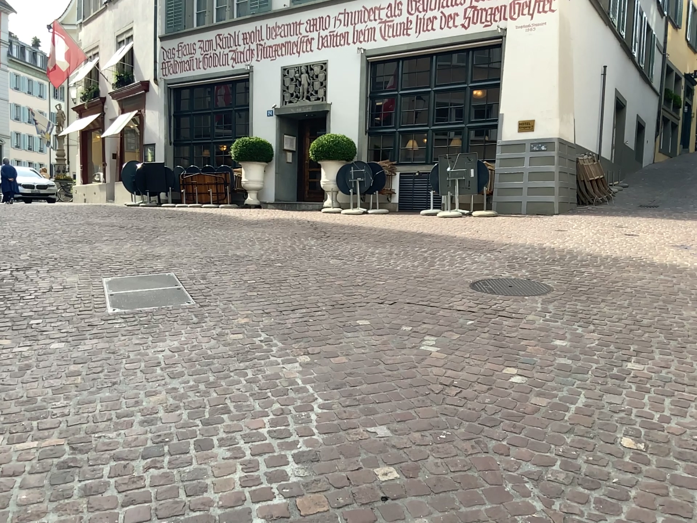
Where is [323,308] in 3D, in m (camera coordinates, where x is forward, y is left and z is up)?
(4.77, 0.15, -0.38)

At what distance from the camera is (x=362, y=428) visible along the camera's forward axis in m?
2.69

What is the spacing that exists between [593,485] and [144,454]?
71.0 inches

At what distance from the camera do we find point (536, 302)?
15.8 ft

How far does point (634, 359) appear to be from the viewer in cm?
348

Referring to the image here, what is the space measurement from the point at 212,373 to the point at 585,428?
197 cm

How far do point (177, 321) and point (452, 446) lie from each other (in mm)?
2545

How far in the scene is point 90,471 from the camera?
230 cm

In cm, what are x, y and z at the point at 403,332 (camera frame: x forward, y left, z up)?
(408, -42, -50)

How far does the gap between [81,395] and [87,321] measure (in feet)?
4.81

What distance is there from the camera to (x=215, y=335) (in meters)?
4.02

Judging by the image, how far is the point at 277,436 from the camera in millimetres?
2600

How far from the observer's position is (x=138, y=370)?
3342 mm

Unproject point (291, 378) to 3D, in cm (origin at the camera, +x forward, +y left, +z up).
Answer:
(324, 29, -65)

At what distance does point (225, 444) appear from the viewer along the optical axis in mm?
2523

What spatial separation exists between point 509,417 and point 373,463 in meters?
0.79

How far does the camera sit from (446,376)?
3.30 m
